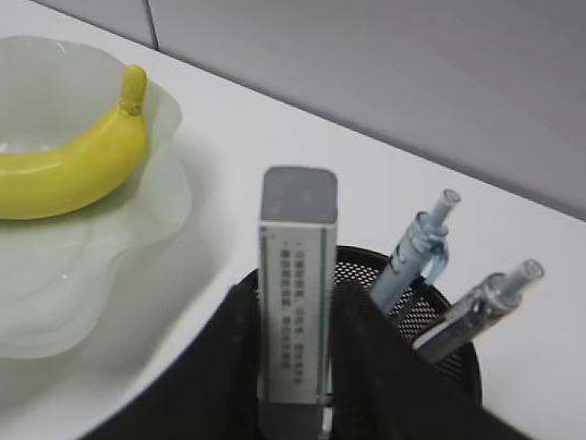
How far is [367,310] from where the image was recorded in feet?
0.339

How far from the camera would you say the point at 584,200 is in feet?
0.978

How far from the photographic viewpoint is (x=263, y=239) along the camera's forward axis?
10.8cm

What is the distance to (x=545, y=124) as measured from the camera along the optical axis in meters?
0.276

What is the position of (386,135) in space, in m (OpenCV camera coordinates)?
(0.059, -0.054, 0.339)

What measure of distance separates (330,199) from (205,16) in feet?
0.904

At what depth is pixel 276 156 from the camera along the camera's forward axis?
33.4cm

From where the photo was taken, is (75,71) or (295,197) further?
(75,71)

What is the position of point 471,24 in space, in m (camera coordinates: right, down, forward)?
(0.086, -0.094, 0.256)

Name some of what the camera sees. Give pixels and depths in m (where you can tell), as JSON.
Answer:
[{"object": "long white eraser", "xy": [296, 234], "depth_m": 0.106}, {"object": "pen holder", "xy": [447, 353]}]

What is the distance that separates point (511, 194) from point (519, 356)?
0.102 metres

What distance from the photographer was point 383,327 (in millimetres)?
98

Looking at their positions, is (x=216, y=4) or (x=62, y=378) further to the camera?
(x=216, y=4)

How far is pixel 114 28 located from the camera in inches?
15.77

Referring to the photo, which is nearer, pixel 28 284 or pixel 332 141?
pixel 28 284

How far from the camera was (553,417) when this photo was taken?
24.1 centimetres

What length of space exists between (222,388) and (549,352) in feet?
0.747

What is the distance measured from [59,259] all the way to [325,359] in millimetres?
216
